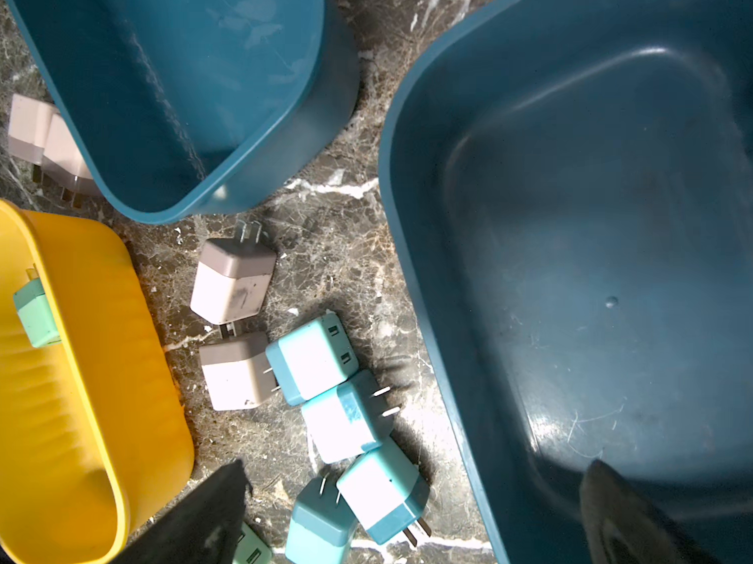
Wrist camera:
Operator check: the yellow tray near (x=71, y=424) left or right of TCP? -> left
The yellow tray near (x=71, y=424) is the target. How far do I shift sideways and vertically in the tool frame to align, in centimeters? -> left: 31.5, then down: 15.9
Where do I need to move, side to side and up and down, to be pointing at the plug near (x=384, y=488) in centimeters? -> left: 1.5, then down: 10.4
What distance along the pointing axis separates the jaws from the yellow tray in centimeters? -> 16.0
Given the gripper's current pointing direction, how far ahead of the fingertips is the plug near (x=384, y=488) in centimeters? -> 6.7
